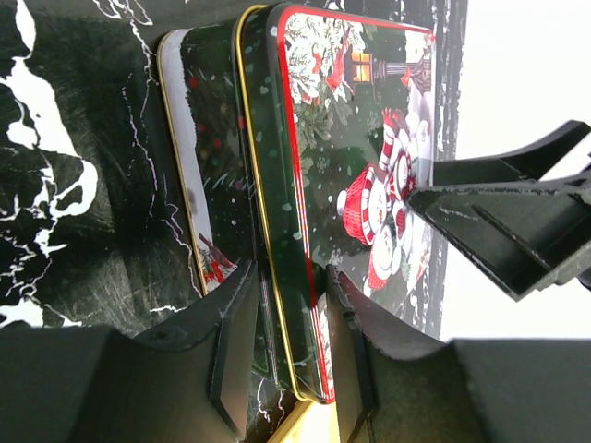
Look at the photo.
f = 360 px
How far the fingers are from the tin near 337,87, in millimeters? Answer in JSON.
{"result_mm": 75}
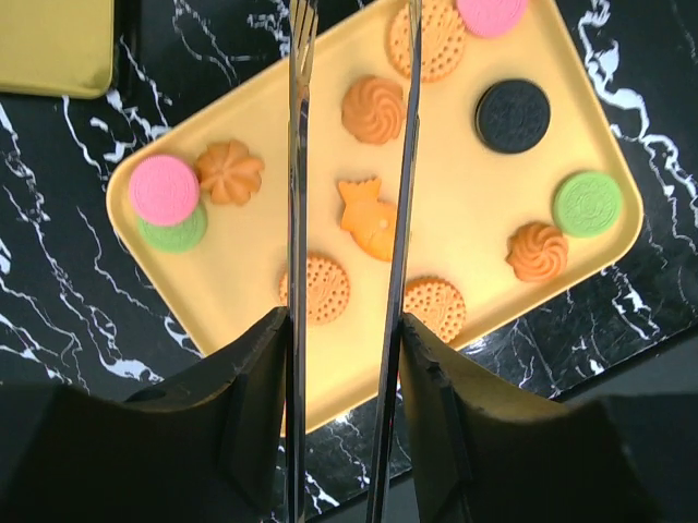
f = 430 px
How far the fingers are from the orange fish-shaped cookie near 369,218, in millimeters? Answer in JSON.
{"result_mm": 134}
